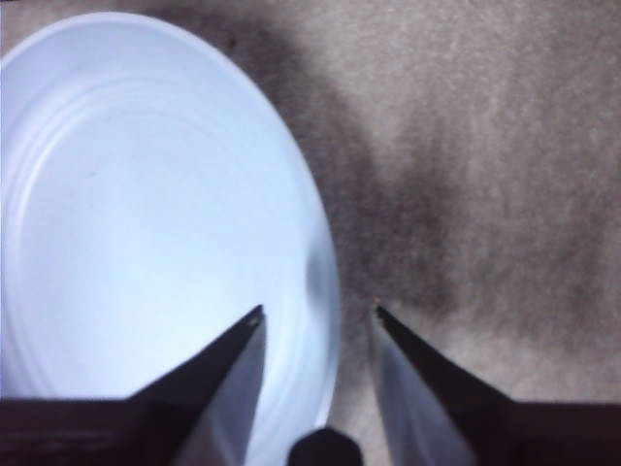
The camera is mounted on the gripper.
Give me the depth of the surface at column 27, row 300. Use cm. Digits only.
19.3
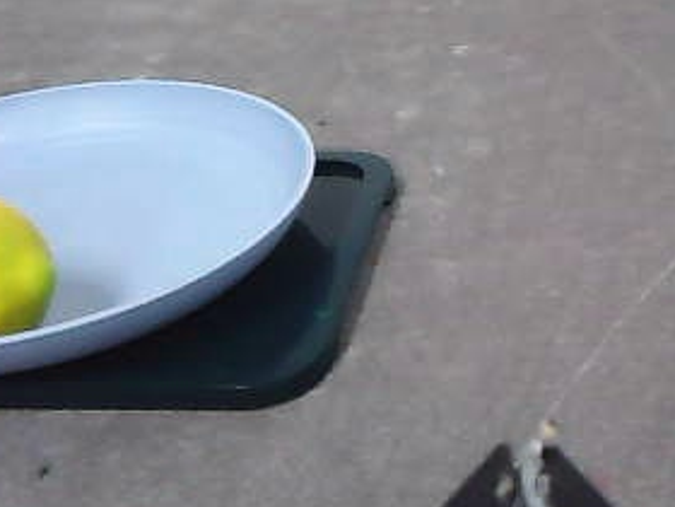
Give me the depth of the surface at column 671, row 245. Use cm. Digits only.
40.0
